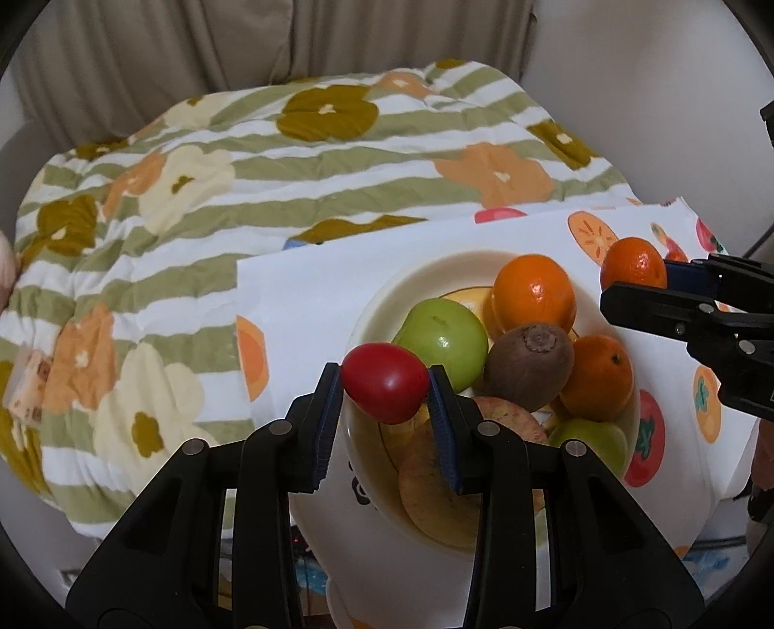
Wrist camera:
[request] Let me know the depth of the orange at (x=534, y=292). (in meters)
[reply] I'd estimate 0.158 m.
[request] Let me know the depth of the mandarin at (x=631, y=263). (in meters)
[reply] I'd estimate 0.094 m.
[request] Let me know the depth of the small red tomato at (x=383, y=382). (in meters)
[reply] I'd estimate 0.104 m.
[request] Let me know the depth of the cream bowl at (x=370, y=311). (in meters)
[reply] I'd estimate 0.168 m.
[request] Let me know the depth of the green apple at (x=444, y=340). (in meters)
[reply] I'd estimate 0.143 m.
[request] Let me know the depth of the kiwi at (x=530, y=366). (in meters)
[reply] I'd estimate 0.127 m.
